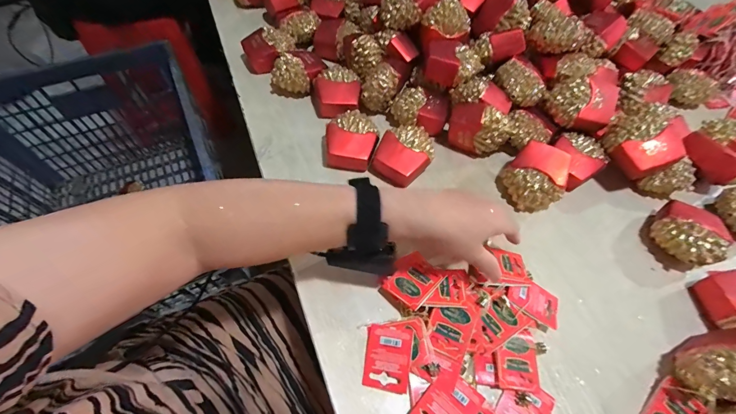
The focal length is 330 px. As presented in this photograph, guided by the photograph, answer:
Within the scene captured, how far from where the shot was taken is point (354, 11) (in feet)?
1.903

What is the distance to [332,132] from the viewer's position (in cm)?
45.0

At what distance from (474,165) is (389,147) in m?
0.137

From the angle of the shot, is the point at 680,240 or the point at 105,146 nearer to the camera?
the point at 680,240

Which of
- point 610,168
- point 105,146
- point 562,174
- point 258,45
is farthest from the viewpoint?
point 105,146

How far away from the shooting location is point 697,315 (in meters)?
0.381

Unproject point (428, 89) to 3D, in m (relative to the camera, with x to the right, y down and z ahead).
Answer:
(0.092, -0.180, 0.509)

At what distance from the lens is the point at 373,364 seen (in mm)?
336

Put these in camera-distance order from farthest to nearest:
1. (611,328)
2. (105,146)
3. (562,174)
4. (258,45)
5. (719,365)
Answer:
1. (105,146)
2. (258,45)
3. (562,174)
4. (611,328)
5. (719,365)

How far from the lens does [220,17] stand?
2.045 ft

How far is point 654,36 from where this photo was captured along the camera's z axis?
1.812ft

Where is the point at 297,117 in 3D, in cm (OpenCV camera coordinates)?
(-10.9, -13.8, 51.2)

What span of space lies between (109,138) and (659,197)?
63.31 inches

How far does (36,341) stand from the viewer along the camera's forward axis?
155mm

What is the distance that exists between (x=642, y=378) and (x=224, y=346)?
0.493 m

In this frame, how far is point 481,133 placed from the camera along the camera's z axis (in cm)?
44.8

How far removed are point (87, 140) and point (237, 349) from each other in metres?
1.195

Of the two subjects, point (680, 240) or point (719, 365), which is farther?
point (680, 240)

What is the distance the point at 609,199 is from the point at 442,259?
0.263 m

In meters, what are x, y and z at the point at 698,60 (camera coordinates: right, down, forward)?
(0.584, -0.260, 0.587)

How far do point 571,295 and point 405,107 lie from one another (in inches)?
12.72

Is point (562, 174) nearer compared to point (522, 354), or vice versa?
point (522, 354)

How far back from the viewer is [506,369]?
32.9cm
